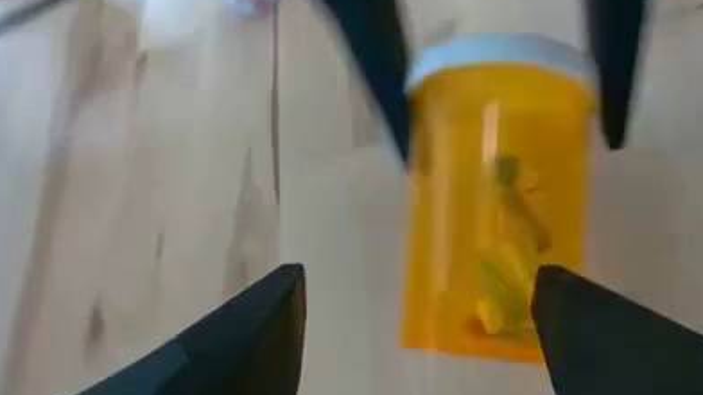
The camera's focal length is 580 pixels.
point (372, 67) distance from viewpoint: 139 mm
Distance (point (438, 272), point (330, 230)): 97 mm
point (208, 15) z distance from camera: 304 mm
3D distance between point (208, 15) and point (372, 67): 194 mm
